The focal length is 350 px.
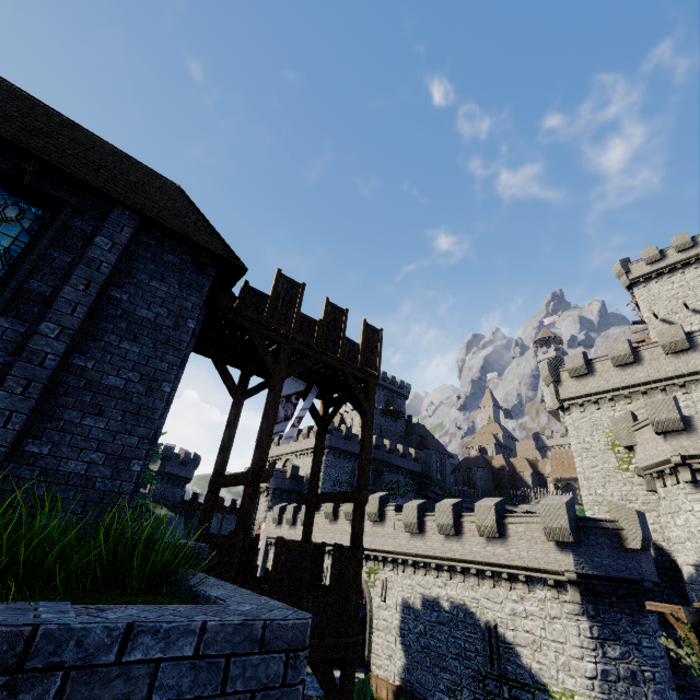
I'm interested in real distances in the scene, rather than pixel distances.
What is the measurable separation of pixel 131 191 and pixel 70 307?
3.26m

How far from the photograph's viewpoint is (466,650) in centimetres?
2000

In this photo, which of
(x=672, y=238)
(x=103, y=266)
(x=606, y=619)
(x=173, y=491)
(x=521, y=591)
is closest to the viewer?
(x=103, y=266)

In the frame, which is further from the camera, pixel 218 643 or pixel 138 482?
pixel 138 482

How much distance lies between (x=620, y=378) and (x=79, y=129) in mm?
32186

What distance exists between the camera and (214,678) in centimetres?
216

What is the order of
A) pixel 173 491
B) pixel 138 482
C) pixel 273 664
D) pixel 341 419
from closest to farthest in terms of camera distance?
pixel 273 664 < pixel 138 482 < pixel 173 491 < pixel 341 419

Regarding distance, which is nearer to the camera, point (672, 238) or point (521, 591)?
point (521, 591)

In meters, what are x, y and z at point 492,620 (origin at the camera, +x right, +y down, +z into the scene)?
(7.95, 15.07, 19.48)

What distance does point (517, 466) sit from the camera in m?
67.6

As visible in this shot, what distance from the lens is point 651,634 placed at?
16.4 m

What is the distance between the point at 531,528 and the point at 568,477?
4953cm

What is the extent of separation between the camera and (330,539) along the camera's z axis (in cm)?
3142

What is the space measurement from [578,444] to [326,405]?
21799mm

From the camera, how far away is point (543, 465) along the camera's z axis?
221 ft

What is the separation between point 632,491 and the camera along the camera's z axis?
74.8 feet

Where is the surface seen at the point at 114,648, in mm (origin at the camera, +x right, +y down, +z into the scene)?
(-1296, 1638, 1924)

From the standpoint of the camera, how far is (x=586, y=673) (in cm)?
1588

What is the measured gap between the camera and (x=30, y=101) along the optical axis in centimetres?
818

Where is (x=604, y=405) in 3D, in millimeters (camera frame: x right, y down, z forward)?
(18834, 4091, 25922)

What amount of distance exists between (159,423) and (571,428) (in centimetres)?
2905

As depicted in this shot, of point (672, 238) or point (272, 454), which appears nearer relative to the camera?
point (672, 238)

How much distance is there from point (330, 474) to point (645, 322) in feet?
132
